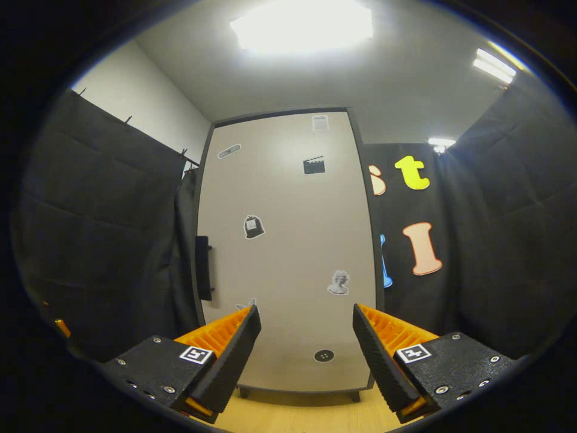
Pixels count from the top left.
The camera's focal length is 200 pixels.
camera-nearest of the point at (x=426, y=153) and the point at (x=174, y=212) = the point at (x=426, y=153)
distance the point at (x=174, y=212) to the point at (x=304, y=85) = 2.000 m
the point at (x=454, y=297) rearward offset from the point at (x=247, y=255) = 0.158 m
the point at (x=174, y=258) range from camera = 1.074 m
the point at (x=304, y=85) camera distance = 1.718 m
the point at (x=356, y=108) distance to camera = 1.971 m
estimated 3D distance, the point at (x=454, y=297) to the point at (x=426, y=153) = 0.918 m
